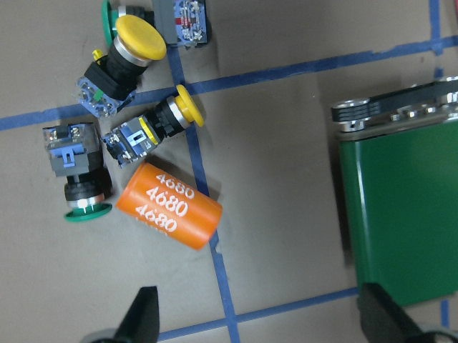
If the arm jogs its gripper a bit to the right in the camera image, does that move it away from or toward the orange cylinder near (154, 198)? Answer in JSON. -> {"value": "away from"}
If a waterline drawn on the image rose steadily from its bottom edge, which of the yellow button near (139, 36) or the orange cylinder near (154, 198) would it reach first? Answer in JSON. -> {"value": "the orange cylinder"}
